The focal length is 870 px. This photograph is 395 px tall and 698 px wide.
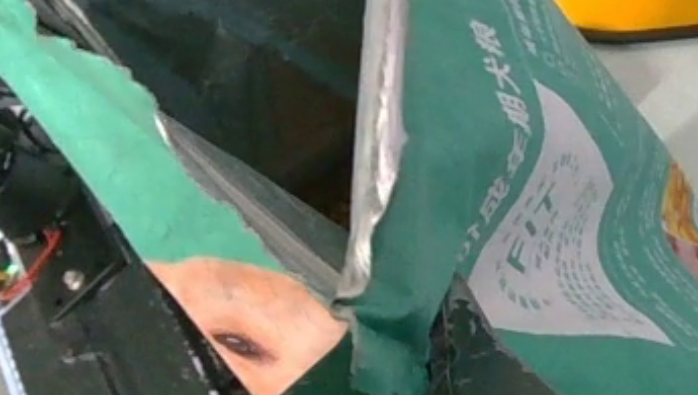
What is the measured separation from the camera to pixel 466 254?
0.125 meters

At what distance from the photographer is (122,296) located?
61.8 centimetres

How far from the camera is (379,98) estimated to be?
0.109m

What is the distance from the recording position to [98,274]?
63.4cm

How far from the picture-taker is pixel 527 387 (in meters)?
0.089

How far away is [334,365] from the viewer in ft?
0.322

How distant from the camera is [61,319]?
633 millimetres

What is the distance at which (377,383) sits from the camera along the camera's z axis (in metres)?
0.092

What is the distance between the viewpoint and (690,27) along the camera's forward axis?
0.491m
